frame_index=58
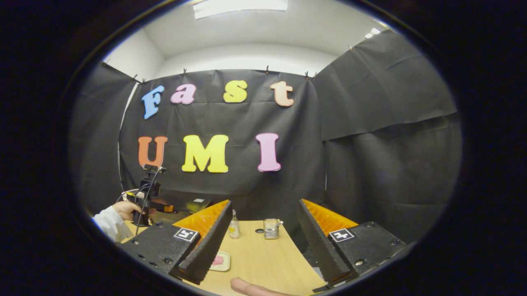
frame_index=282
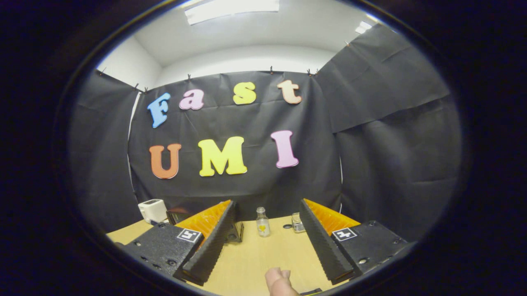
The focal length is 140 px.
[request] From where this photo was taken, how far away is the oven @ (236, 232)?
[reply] 18.7 in
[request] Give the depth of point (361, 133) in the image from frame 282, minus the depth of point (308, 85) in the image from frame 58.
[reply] -14.1 in
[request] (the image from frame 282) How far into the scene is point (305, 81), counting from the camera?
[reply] 40.2 in
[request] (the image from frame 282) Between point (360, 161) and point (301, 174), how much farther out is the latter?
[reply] 9.4 in
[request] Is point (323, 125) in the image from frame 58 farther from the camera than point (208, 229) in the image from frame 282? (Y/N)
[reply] Y
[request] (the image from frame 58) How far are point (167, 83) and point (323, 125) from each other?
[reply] 54.1 in
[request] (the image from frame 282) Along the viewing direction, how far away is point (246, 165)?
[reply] 35.2 in
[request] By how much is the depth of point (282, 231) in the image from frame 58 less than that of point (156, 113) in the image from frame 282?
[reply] 7.2 in
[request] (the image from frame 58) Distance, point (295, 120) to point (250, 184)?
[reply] 23.9 in
